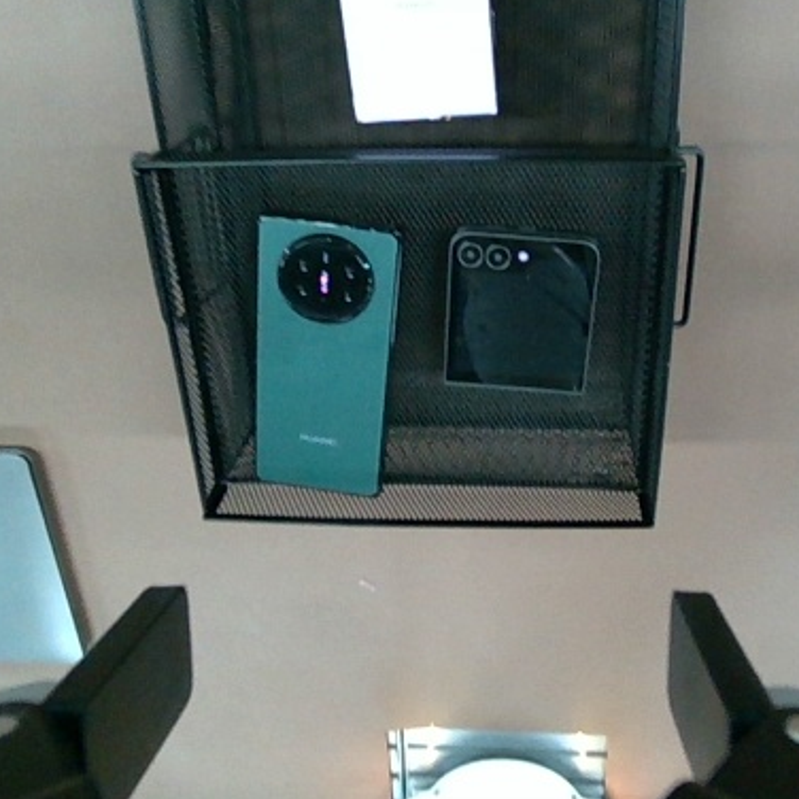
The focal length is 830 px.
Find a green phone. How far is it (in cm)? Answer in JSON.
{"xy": [324, 353], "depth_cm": 42.3}
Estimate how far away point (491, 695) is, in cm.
69.7
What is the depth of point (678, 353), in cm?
56.0
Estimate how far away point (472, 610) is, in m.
0.660
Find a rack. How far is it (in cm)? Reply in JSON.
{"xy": [423, 162], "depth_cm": 36.7}
